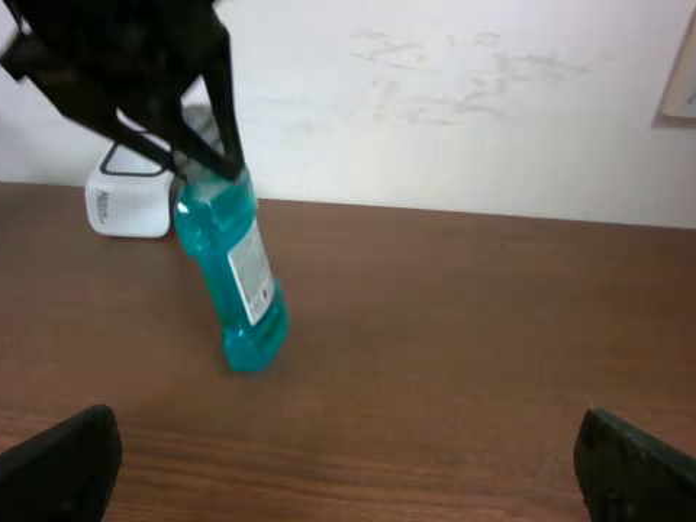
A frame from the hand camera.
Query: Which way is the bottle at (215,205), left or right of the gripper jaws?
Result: left
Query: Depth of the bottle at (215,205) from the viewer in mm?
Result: 271
